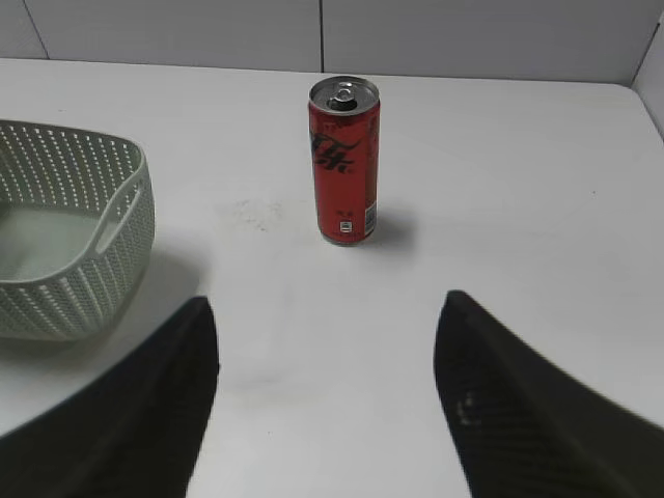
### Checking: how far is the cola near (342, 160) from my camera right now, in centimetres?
The depth is 38.5 cm.

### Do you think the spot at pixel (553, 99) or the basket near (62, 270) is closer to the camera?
The basket near (62, 270) sits closer.

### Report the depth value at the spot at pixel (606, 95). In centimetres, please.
Roughly 59.6 cm from the viewpoint.

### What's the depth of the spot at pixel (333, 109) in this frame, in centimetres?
36.4 cm or so.

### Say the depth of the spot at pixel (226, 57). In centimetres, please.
Roughly 67.9 cm from the viewpoint.

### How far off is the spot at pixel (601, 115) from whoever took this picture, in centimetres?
The depth is 57.0 cm.

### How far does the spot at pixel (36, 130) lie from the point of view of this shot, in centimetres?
It's 40.7 cm away.

